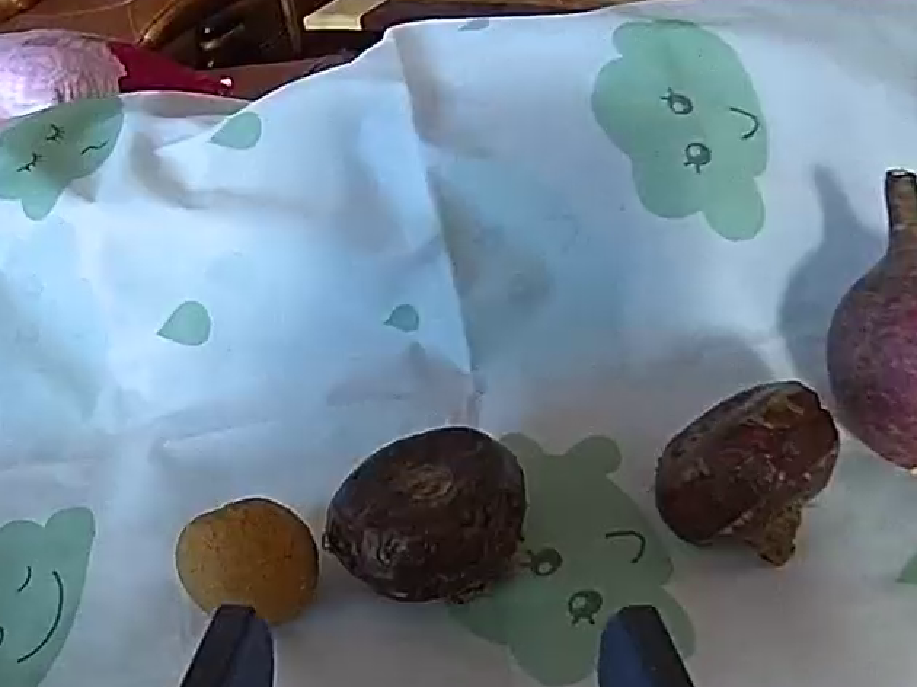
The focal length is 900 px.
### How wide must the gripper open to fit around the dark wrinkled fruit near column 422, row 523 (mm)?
38 mm.

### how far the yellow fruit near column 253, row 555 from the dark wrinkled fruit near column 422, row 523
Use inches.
1.3 in.

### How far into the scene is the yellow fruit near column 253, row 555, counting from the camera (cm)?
16.5 cm.

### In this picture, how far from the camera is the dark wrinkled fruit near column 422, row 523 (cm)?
16.3 cm.

